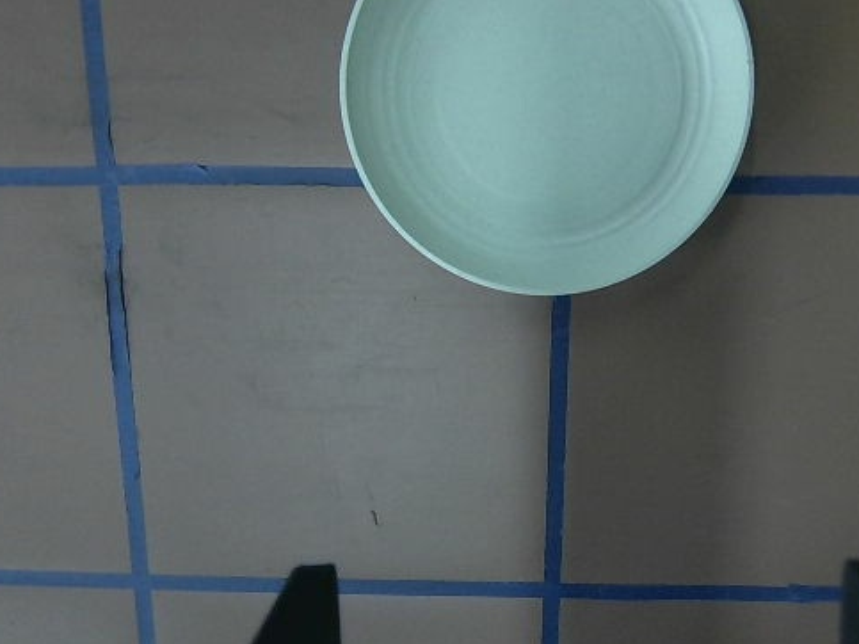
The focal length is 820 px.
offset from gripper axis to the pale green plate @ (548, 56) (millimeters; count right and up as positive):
2, 145
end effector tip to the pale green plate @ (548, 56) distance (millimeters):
307
